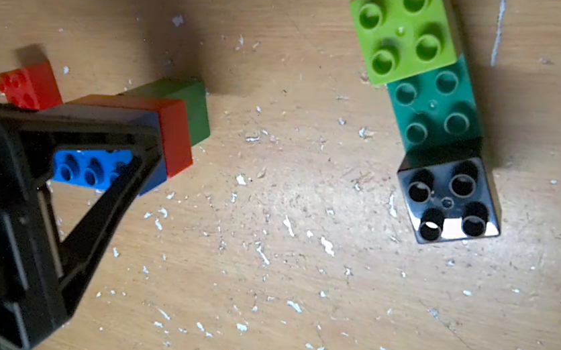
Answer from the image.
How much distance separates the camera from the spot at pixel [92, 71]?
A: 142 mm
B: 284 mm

B: 284 mm

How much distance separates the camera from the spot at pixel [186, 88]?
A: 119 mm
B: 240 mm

B: 240 mm

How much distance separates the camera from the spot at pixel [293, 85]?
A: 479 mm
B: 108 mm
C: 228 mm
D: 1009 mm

C: 228 mm

